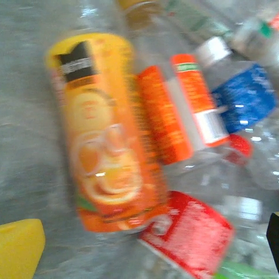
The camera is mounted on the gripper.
<question>Camera-wise, the spot at (x=13, y=141) or the orange juice bottle at (x=105, y=163), which is closer?</question>
<answer>the orange juice bottle at (x=105, y=163)</answer>
<question>depth from camera for the spot at (x=3, y=160)
A rough figure will do.</question>
<answer>7 inches</answer>
<question>Along the viewing direction, how far away is the spot at (x=167, y=269)? A rough figure will do.</question>
<answer>6 inches</answer>
<question>nearer the camera? the red-label bottle at (x=191, y=239) or the blue-label bottle at (x=242, y=95)</question>
<answer>the red-label bottle</answer>
